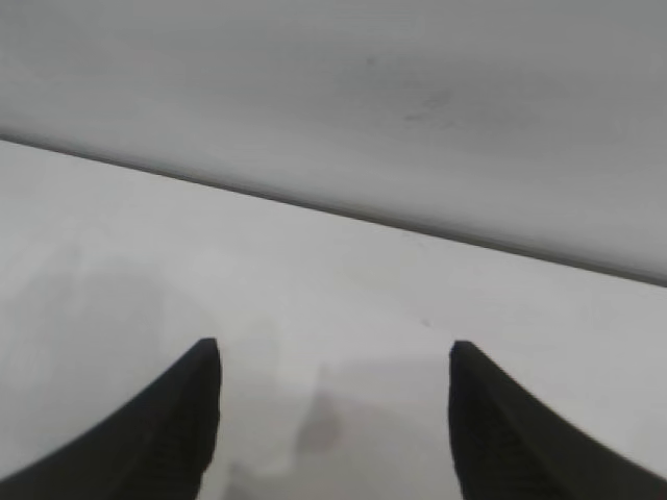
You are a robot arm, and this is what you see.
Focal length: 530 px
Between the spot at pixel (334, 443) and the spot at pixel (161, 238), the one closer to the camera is the spot at pixel (334, 443).
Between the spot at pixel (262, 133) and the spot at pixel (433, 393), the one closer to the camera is the spot at pixel (433, 393).
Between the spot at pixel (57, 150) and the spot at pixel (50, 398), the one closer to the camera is the spot at pixel (50, 398).
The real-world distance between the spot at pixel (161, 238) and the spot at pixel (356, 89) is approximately 17.4 cm.
